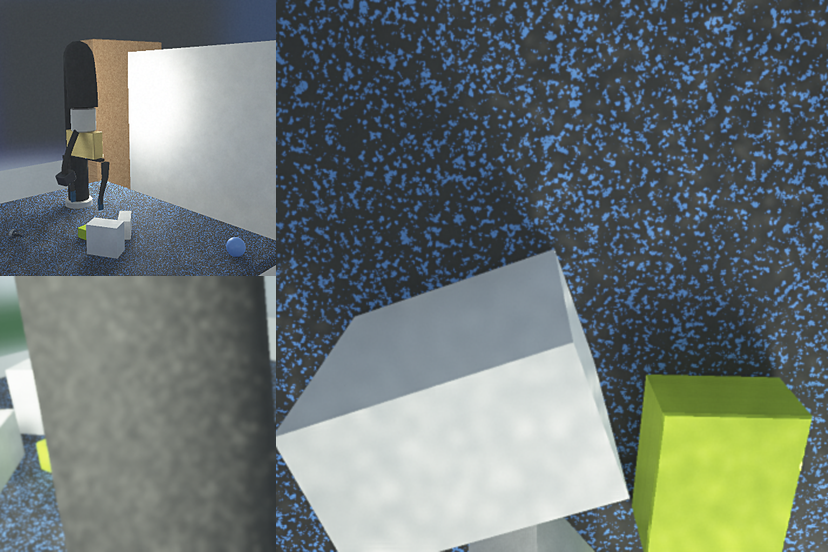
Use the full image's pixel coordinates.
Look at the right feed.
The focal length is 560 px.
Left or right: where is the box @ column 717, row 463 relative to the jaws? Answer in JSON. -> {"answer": "right"}
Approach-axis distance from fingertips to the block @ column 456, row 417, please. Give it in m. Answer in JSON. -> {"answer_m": 0.049}
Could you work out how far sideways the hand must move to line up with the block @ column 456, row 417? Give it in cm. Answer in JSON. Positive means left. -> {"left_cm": 2.0}
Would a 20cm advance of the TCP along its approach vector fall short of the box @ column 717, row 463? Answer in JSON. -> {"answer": false}
